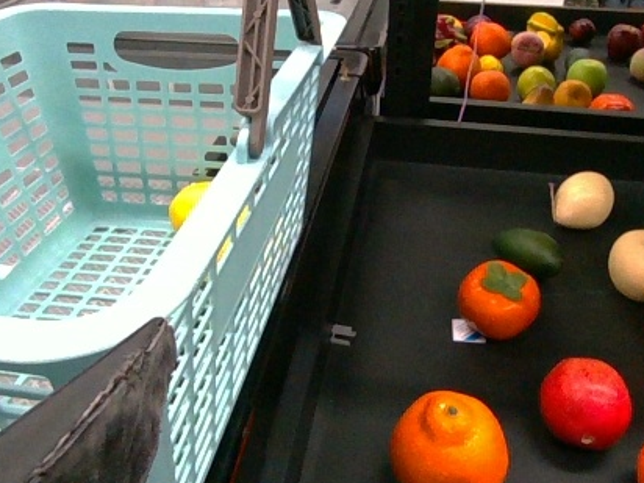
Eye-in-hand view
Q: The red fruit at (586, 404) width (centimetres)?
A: Approx. 7.7 centimetres
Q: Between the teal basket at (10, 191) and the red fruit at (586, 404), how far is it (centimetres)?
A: Approx. 49.5 centimetres
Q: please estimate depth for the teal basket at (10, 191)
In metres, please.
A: Approx. 0.471 metres
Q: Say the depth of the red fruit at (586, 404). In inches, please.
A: Approx. 20.7 inches
